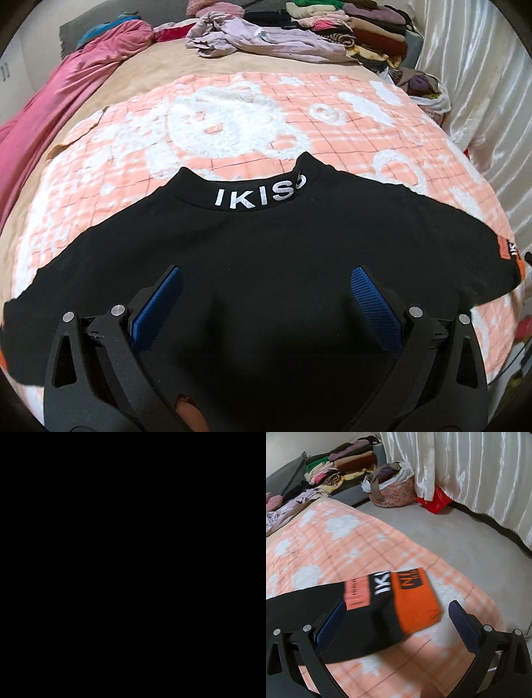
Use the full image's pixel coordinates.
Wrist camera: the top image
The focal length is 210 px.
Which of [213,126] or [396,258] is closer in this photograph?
[396,258]

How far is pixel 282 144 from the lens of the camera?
0.846 feet

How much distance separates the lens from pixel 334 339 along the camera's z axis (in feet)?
0.416

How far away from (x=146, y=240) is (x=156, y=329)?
104 mm

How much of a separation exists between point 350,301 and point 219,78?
47.2 cm

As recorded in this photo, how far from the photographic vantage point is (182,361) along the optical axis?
0.359 ft

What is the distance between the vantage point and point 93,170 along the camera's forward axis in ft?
0.749

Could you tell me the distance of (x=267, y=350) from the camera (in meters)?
0.121

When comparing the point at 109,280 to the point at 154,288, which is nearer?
the point at 154,288

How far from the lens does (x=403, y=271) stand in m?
0.157

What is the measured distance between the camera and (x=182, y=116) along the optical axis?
290mm

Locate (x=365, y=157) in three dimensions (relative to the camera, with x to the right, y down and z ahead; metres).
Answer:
(0.141, -0.078, 0.259)

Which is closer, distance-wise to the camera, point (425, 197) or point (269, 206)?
point (269, 206)

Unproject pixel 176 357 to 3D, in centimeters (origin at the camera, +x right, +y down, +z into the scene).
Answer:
(-6.5, 10.6, 11.0)

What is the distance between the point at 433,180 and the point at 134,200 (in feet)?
1.385

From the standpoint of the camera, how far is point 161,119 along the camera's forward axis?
289 mm

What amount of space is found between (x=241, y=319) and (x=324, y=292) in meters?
0.067
